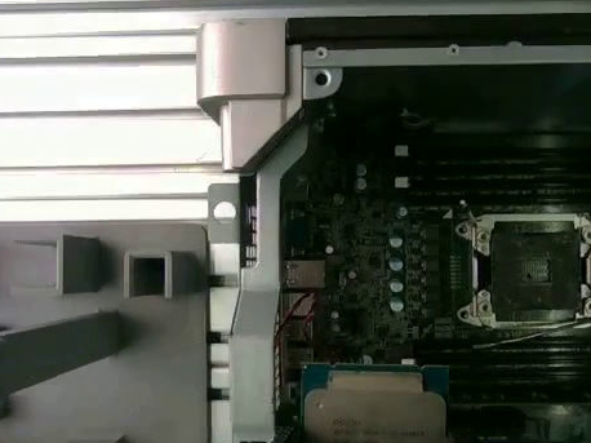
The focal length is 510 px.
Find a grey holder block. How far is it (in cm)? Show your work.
Pixel: (78, 253)
Edge pixels: (60, 236), (60, 293)
Apparent span = 293 - 236 = 57 px
Physical span: about 3.6 cm
Distance = focal length * physical span / apparent span = 510 * 3.6 / 57 = 32.2 cm
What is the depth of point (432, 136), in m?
0.339
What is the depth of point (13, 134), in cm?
36.8
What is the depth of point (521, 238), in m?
0.335
